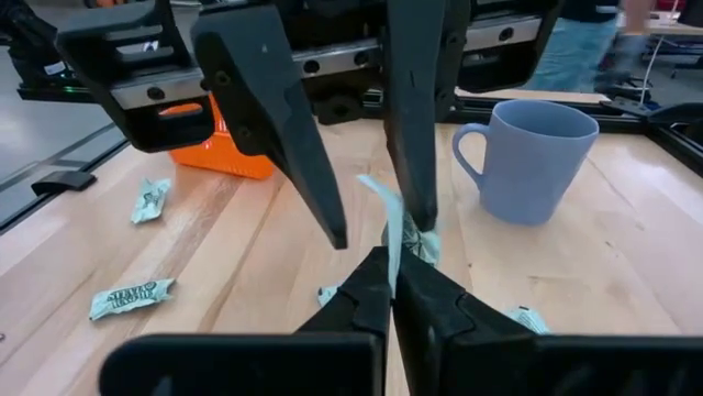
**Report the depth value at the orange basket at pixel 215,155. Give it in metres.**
Close to 0.392 m.

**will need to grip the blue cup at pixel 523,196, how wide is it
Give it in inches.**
4.0 in wide.

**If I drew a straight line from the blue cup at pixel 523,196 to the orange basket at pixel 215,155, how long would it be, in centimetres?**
I get 31.7 cm.

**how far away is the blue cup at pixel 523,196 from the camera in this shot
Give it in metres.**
That's 0.323 m.

